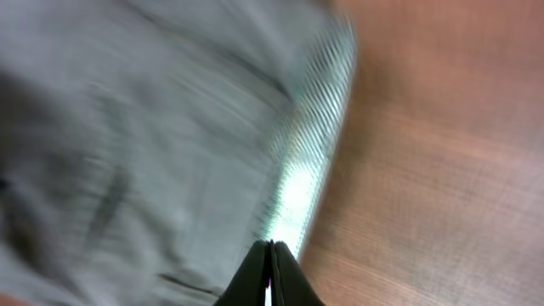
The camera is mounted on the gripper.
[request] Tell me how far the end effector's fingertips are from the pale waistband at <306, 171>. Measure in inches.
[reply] 3.4 inches
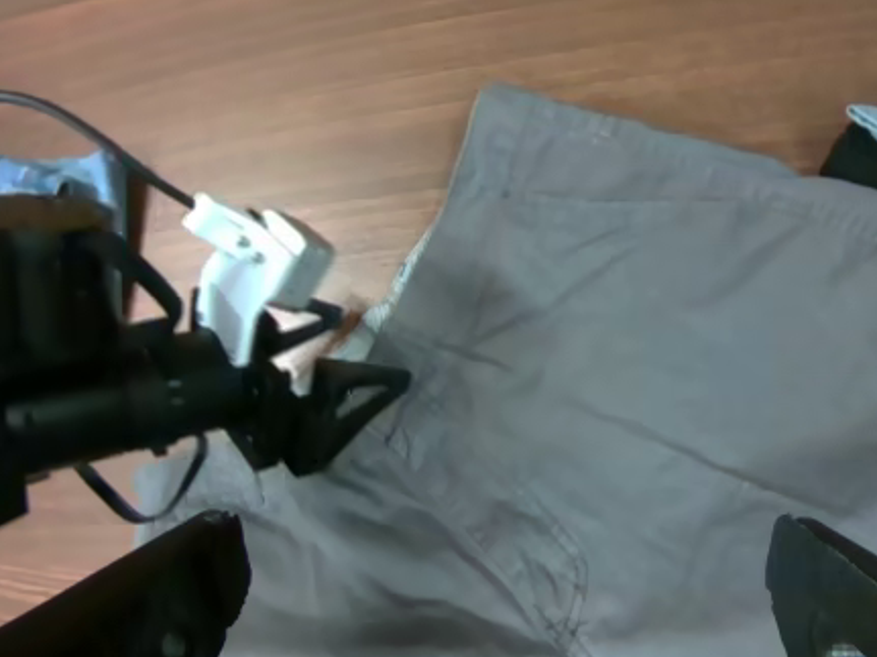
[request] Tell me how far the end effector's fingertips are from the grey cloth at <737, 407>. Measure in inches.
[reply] 12.4 inches
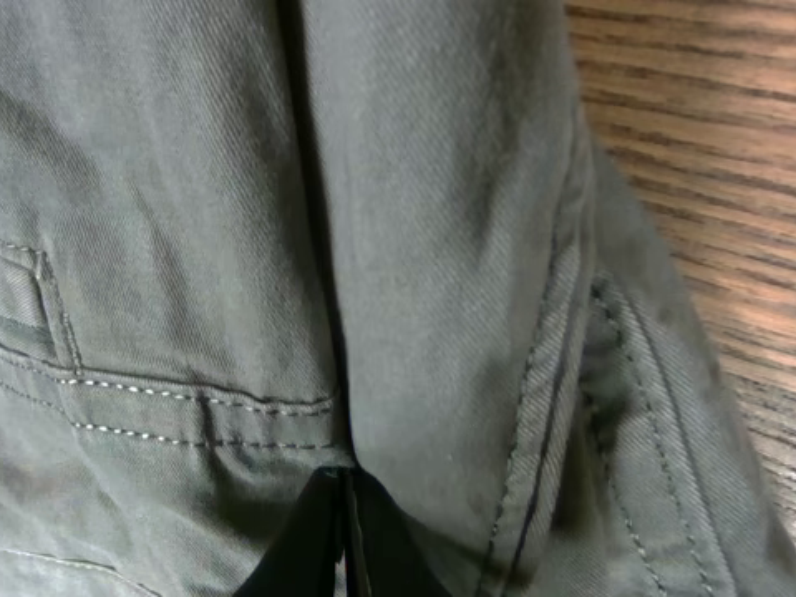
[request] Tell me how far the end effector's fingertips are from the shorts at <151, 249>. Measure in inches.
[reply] 2.3 inches
